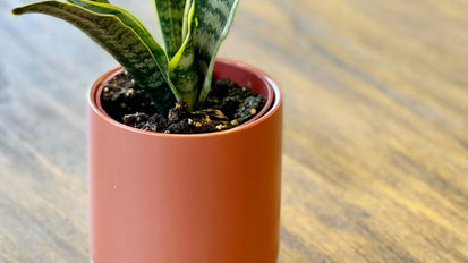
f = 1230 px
The estimated depth of the cylindrical planter from the camera is 28.4in.
The real-world length of the pot rim comes to approximately 4.5in.
The distance from the camera to the pot rim is 28.0in.
